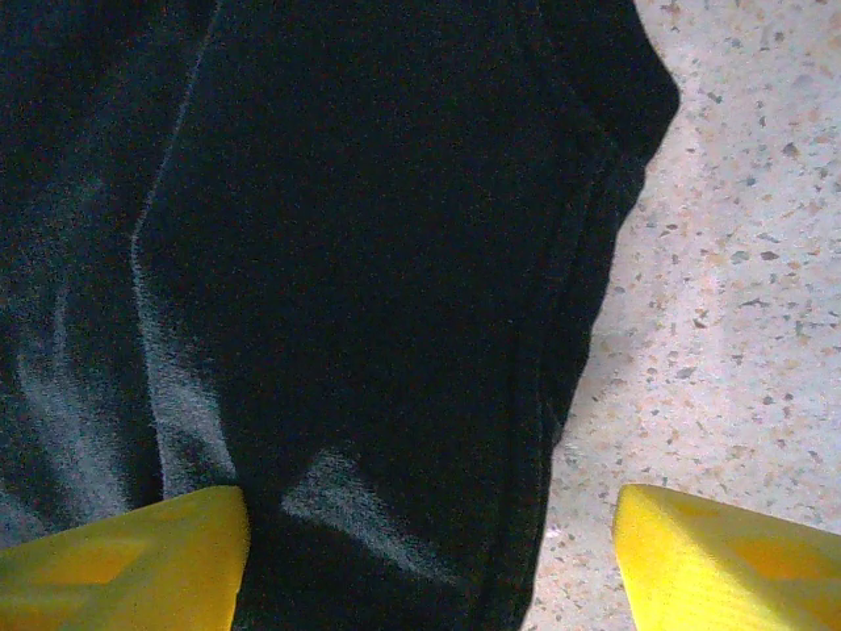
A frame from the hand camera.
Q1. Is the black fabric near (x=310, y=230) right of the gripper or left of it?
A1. Should be left.

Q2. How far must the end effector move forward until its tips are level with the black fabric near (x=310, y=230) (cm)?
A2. 3.3 centimetres or so.

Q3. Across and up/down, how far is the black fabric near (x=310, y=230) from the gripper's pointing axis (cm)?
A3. Move the gripper 2.4 centimetres left and 4.3 centimetres up.

